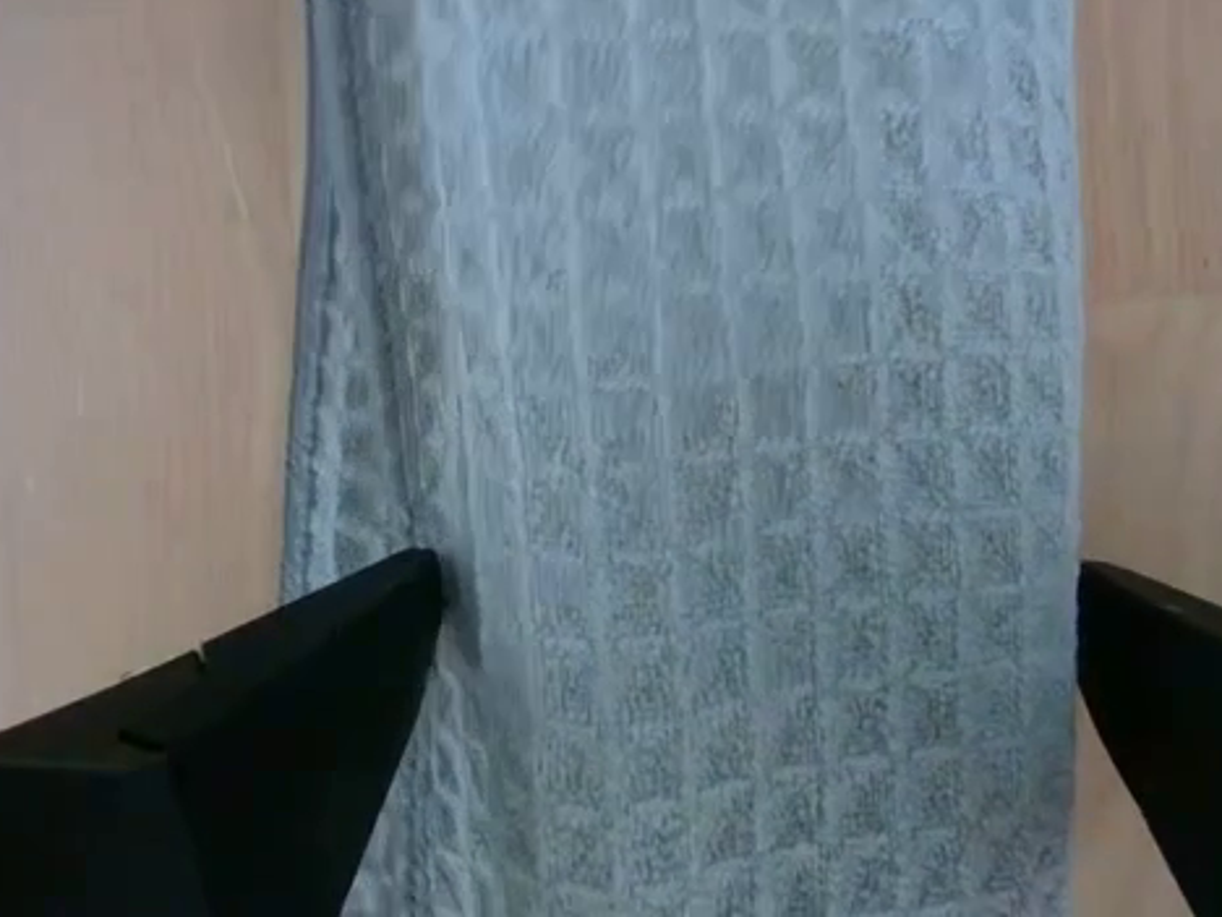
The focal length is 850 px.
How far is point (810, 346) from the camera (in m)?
0.093
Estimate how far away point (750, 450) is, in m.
0.094
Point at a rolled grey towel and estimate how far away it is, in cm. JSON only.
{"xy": [698, 421], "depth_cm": 9.3}
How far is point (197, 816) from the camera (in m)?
0.061
